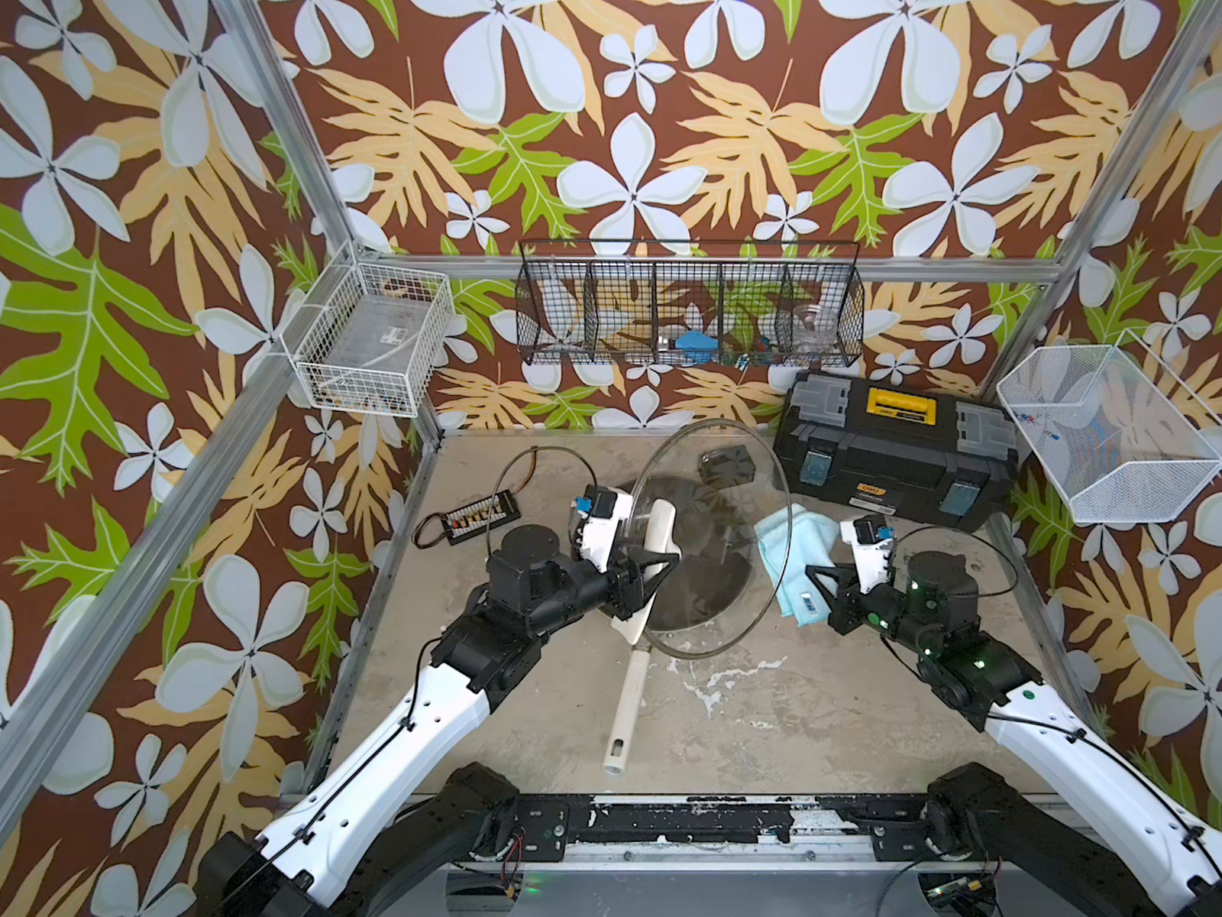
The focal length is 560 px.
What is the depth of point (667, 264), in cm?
93.5
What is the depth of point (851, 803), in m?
0.784
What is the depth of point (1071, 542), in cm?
95.1
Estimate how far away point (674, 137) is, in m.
0.806
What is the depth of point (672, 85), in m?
0.755
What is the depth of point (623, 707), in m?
0.755
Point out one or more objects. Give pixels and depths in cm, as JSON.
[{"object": "blue object in basket", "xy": [698, 346], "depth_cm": 96.4}, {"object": "black wire basket", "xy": [632, 301], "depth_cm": 100.3}, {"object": "black base rail", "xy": [896, 826], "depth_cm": 75.5}]
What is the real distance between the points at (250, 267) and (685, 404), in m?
0.766
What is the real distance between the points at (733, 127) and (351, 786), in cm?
89.5
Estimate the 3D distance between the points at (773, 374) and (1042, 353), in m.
0.489
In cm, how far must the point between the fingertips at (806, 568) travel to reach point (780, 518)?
7.8
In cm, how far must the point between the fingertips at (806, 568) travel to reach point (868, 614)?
12.0
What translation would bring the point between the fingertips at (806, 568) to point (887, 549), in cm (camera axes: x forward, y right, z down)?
-10.8, 7.1, -3.8
